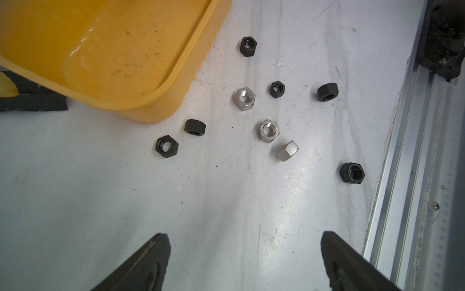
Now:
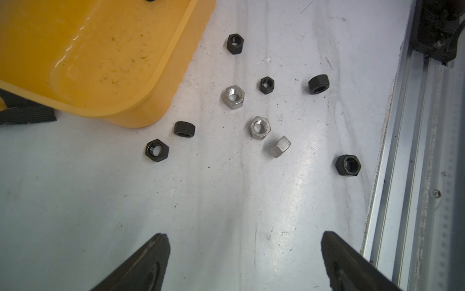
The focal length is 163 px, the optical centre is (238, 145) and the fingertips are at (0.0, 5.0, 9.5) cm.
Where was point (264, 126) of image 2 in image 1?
[273, 129]
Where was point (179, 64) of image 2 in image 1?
[195, 63]
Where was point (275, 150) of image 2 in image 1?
[283, 153]
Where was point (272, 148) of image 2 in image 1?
[280, 151]
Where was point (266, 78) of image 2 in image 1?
[277, 82]
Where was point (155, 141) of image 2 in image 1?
[165, 137]
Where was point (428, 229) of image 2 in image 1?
[425, 239]
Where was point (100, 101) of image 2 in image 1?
[113, 93]
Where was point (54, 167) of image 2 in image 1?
[63, 156]
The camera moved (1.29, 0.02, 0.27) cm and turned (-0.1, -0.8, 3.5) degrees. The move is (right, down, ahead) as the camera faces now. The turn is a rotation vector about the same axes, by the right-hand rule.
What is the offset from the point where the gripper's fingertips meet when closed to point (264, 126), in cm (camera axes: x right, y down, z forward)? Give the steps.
Same point in image 1: (273, 129)
Lens distortion: small
Without the rotation = (273, 129) rotated by (0.1, 0.8, -3.5) degrees = (274, 126)
Parallax in x = 274 - 264 = 10 px
Pixels from centre = 274 - 238 = 36 px
Depth = (focal length * move right - pixels from centre * move ahead) / parallax = (163 * 1.29 - 36 * 0.27) / 10 = (210.27 - 9.72) / 10 = 200.55 / 10 = 20.1 cm
Right of the camera = (x - centre x) * depth / focal length = (264 - 238) * 20.1 / 163 = 3.2 cm
Down from the camera = (y - centre y) * depth / focal length = (126 - 145) * 20.1 / 163 = -2.3 cm
From the fingertips = (right, down, depth) - fingertips = (3.2, -2.3, 20.1) - (0.0, 5.0, 9.5) = (3.2, -7.3, 10.6) cm
Would the fingertips close on that exact spot? no
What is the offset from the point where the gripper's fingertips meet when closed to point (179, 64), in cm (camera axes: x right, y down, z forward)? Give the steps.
Same point in image 1: (195, 63)
Lens distortion: small
Without the rotation = (195, 63) rotated by (0.1, 0.8, -3.5) degrees = (192, 66)
Parallax in x = 192 - 179 = 13 px
Pixels from centre = 192 - 238 = -46 px
Depth = (focal length * move right - pixels from centre * move ahead) / parallax = (163 * 1.29 - (-46) * 0.27) / 13 = (210.27 - (-12.42)) / 13 = 222.69 / 13 = 17.1 cm
Right of the camera: about -6.2 cm
Down from the camera: about -8.0 cm
From the fingertips = (right, down, depth) - fingertips = (-6.2, -8.0, 17.1) - (0.0, 5.0, 9.5) = (-6.2, -13.0, 7.6) cm
Would the fingertips close on that exact spot? no
